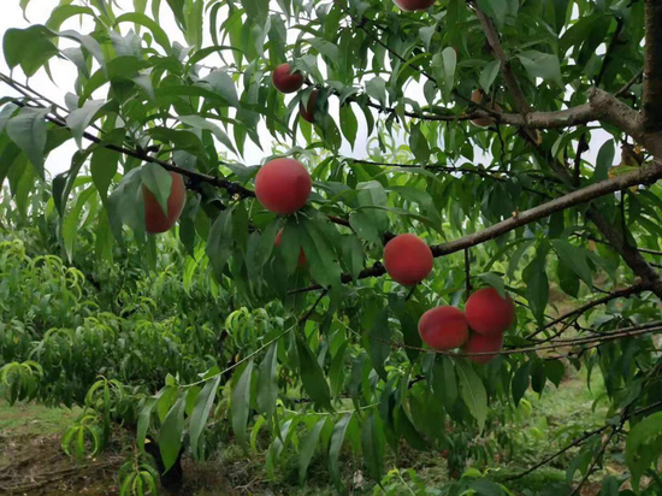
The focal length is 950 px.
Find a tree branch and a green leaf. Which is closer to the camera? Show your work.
Tree branch: at (590, 306), depth ~ 153.3 cm
Green leaf: at (242, 403), depth ~ 120.9 cm
Compare the depths: 120.9 < 153.3
Answer: green leaf
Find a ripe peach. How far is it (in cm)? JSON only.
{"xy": [158, 212], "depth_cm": 110.8}
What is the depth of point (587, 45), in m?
1.324
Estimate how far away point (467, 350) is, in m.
1.308
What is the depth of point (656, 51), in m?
1.056
